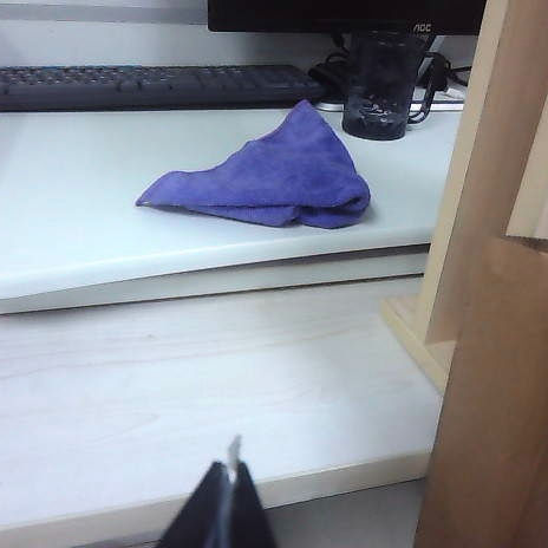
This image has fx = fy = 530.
depth at the white board at [109, 242]: 362 mm
end effector lateral offset to the white board at [109, 242]: 111 mm left
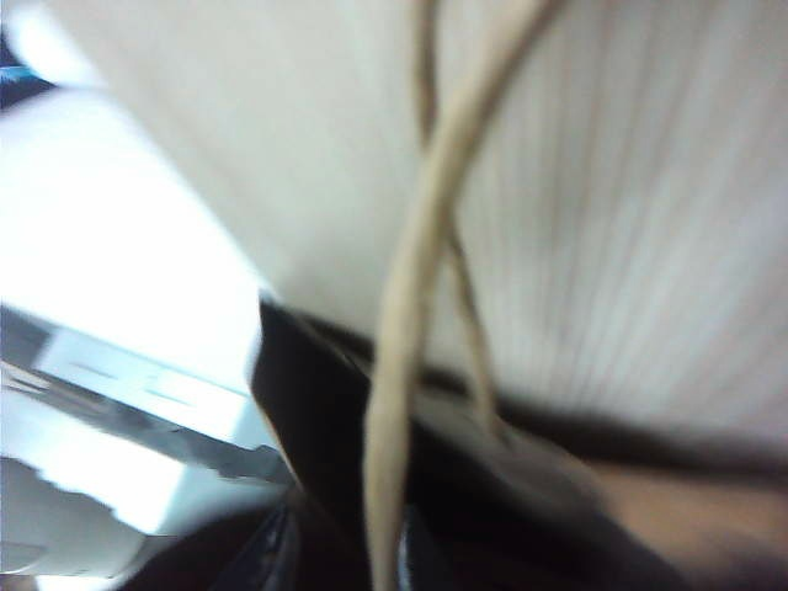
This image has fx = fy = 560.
depth at the board at [616, 184]: 67 mm
end effector lateral offset to the board at [616, 184]: 35 mm right
